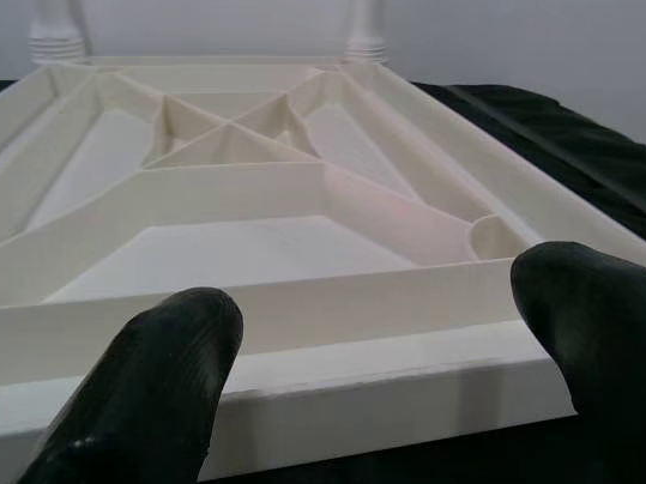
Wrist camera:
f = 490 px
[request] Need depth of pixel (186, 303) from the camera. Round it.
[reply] 9 cm.
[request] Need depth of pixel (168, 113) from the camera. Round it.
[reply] 36 cm.
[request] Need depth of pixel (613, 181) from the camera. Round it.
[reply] 35 cm.
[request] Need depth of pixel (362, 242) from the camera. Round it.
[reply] 24 cm.
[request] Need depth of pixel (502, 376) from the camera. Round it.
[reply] 14 cm.
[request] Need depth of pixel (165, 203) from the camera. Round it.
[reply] 24 cm.
